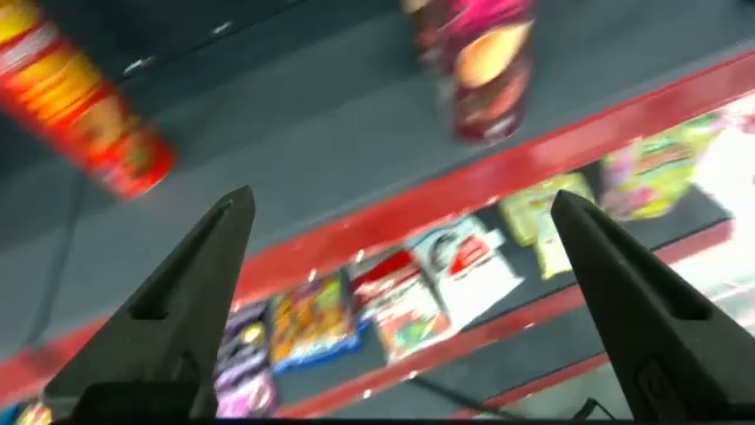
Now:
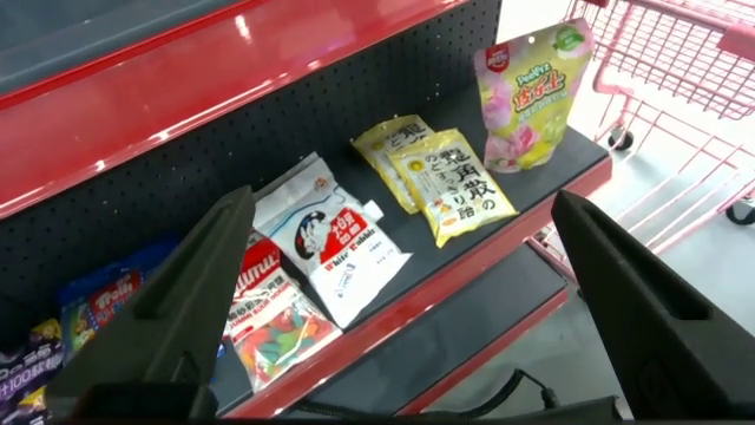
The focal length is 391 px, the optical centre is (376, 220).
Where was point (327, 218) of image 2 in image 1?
[457, 241]
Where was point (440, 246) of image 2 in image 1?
[546, 278]
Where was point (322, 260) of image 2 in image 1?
[450, 273]
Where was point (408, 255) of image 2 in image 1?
[522, 279]
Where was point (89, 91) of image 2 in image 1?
[384, 215]
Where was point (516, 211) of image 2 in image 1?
hidden
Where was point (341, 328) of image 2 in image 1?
[457, 328]
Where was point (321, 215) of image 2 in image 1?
[452, 237]
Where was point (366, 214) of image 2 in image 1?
[488, 241]
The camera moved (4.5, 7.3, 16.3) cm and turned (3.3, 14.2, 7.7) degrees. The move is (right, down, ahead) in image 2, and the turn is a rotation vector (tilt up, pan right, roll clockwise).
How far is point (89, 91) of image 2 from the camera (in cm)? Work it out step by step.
Match in image 1: (384, 215)
Lens distortion: small
With the camera's turn undone = (384, 215) rotated by (-3.3, -14.2, -7.7) degrees = (287, 243)
Disparity in x = 287 - 89 = 198 px
Pixels from centre = 287 - 376 = -89 px
Depth = (focal length * move right - pixels from centre * move ahead) / disparity = (391 * 4.5 - (-89) * 16.3) / 198 = (1759.5 - (-1450.7)) / 198 = 3210.2 / 198 = 16.2 cm
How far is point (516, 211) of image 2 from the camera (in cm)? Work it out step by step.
Match in image 1: hidden, so can't triangulate
Estimated depth ~ 57.6 cm
